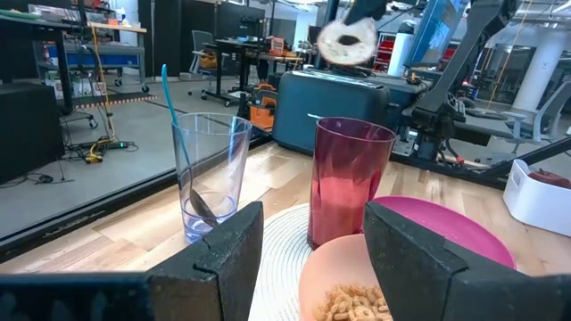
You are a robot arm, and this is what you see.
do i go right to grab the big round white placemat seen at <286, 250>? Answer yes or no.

No.

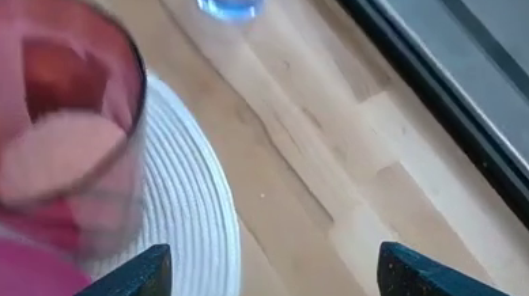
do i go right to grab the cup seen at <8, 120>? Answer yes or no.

No.

